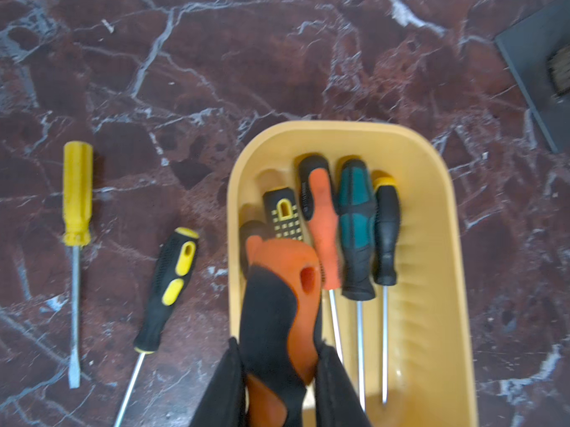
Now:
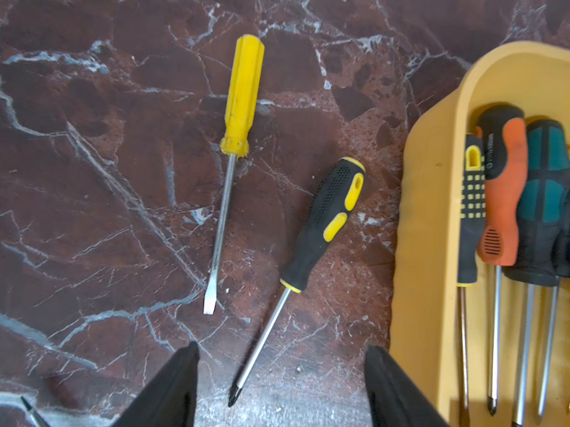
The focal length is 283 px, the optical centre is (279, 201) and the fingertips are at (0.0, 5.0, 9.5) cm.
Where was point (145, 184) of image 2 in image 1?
out of view
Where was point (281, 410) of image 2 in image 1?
out of view
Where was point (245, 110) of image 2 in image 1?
[78, 208]
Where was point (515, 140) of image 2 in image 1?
[318, 186]
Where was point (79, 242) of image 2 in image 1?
out of view
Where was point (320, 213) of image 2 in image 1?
[157, 282]
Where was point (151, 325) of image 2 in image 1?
[21, 410]
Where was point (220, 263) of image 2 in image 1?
[79, 341]
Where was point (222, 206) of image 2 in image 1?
[73, 292]
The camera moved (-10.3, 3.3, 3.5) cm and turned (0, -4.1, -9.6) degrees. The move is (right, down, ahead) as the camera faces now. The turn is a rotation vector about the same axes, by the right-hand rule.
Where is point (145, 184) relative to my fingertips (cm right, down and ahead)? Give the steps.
In image 1: out of view, so can't triangulate
Depth ~ 17.2 cm
Right of the camera = (x - centre x) * depth / focal length = (145 - 279) * 17.2 / 283 = -8.1 cm
Down from the camera = (y - centre y) * depth / focal length = (184 - 201) * 17.2 / 283 = -1.0 cm
From the fingertips = (right, down, depth) - fingertips = (-8.1, -1.0, 17.2) - (0.0, 5.0, 9.5) = (-8.1, -6.0, 7.7) cm
Is that point where the fingertips would close? no
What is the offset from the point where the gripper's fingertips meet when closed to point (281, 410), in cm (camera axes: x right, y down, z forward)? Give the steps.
In image 1: out of view, so can't triangulate
Depth ~ 17.7 cm
Right of the camera ~ 0.2 cm
Down from the camera ~ 12.3 cm
From the fingertips = (right, down, depth) - fingertips = (0.2, 12.3, 17.7) - (0.0, 5.0, 9.5) = (0.2, 7.3, 8.2) cm
Is that point where the fingertips would close? no
